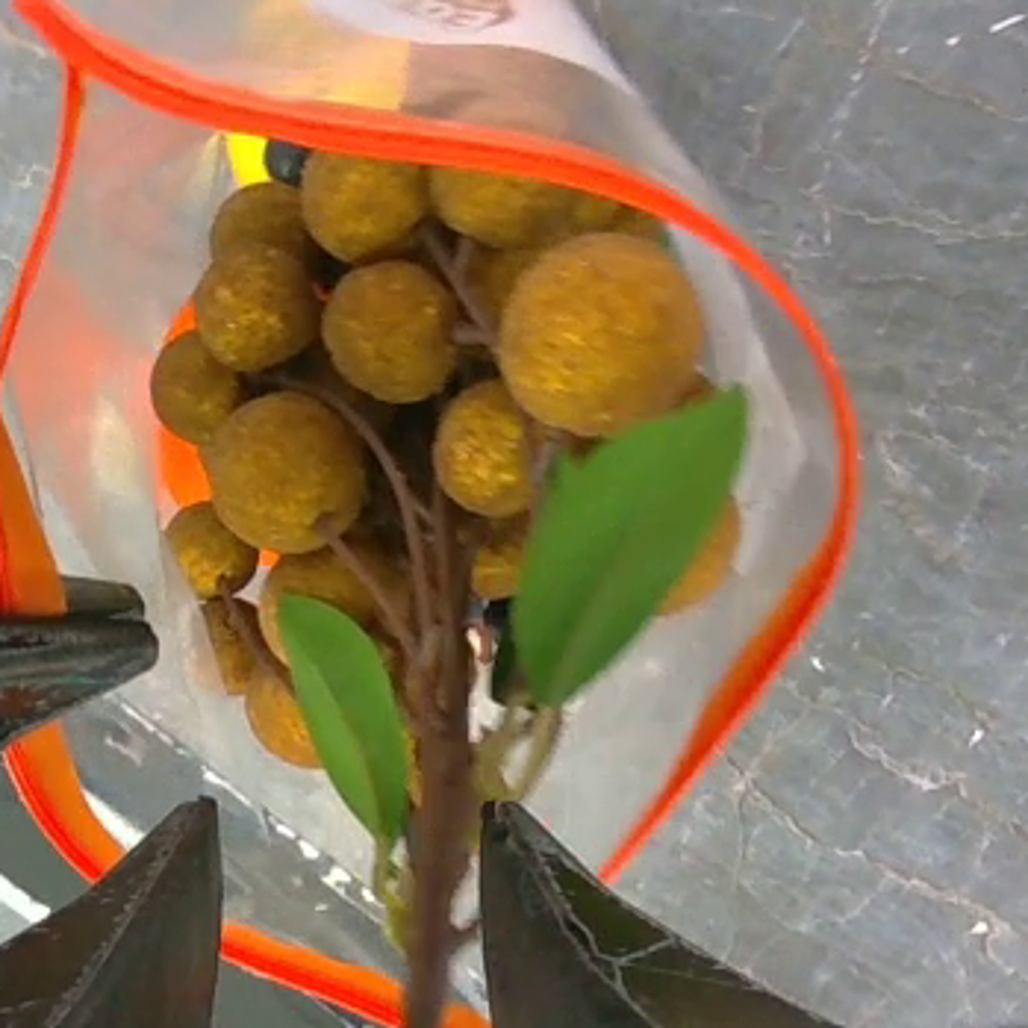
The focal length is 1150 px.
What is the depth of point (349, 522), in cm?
19.7
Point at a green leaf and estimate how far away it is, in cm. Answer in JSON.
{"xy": [620, 528], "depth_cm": 15.1}
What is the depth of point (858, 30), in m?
0.315
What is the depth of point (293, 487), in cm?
18.8
